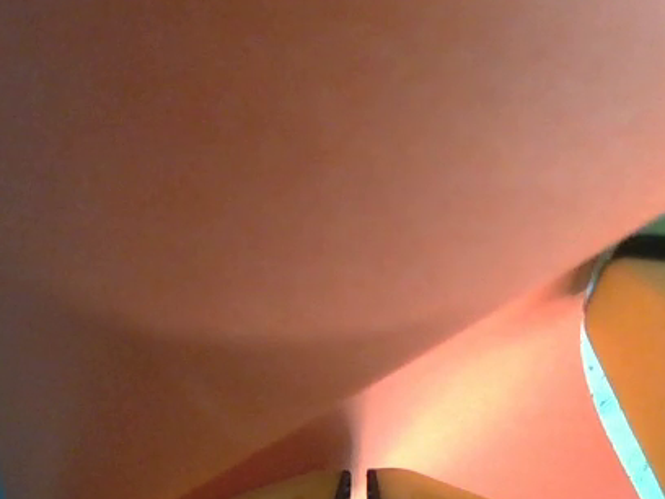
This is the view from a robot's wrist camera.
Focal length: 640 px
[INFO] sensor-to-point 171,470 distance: 2.7 in
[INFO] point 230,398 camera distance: 2.8 in
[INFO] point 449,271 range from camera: 3.5 in
